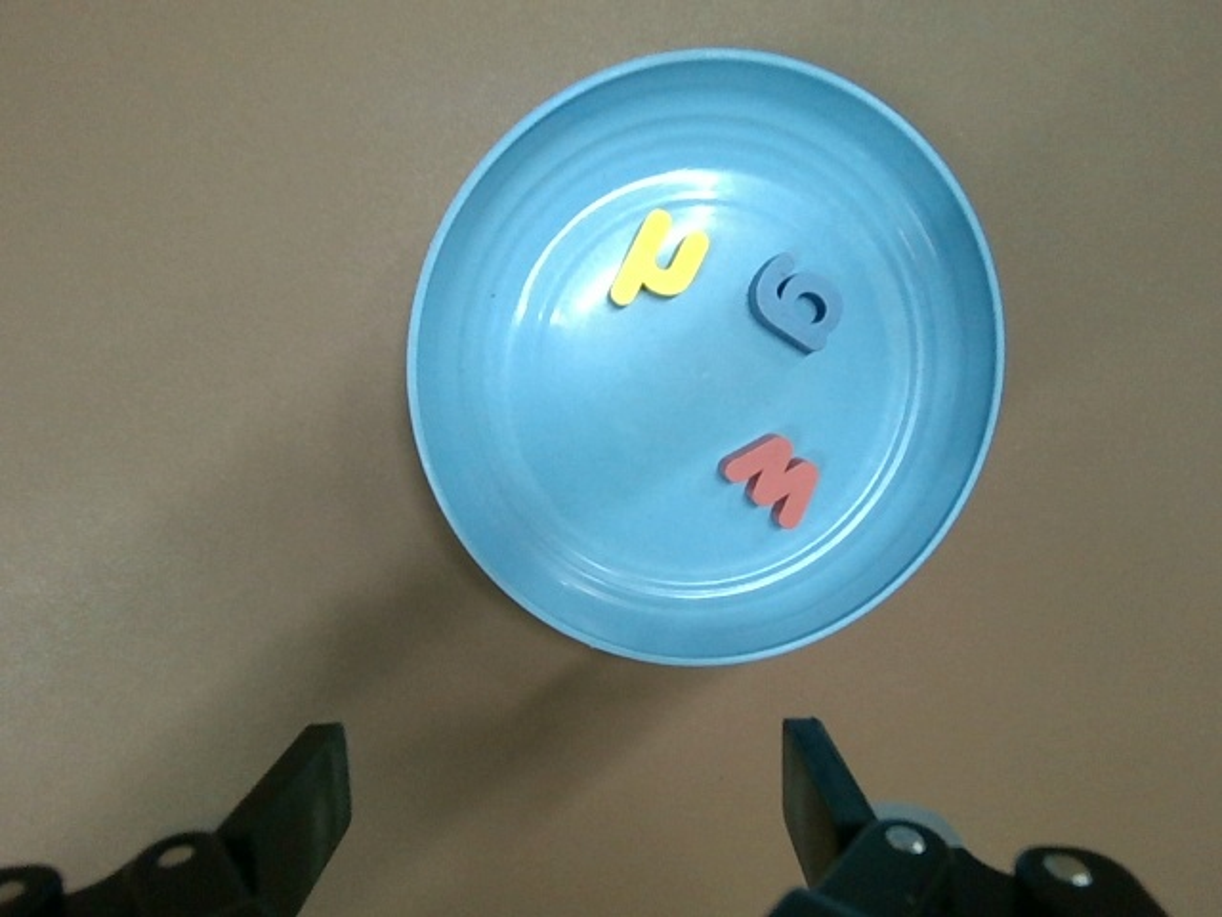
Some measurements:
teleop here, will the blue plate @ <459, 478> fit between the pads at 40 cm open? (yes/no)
Yes
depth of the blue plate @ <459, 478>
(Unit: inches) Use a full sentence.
Seen from the camera, the blue plate @ <459, 478> lies at a depth of 9.3 in.
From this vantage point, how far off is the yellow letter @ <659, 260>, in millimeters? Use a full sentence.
The z-distance from the camera to the yellow letter @ <659, 260> is 246 mm.
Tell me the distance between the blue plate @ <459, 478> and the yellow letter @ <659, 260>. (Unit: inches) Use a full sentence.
As the crow flies, the blue plate @ <459, 478> to the yellow letter @ <659, 260> is 3.8 in.
